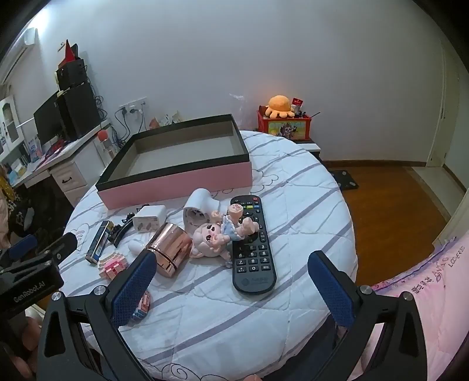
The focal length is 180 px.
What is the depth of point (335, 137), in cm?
131.2
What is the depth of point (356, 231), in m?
1.00
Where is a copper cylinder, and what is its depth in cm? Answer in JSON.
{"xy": [170, 243], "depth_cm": 19.1}
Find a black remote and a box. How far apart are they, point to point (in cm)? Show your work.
Black remote: pixel (254, 275), depth ≈ 17.5 cm
Box: pixel (186, 167), depth ≈ 26.9 cm
Gap in the image plane ≈ 15.9 cm
Depth gap = 26.9 − 17.5 = 9.4 cm
Distance = √(gap in the image plane² + depth gap²) = √(15.9² + 9.4²) = 18.5 cm
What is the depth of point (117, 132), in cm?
118.0
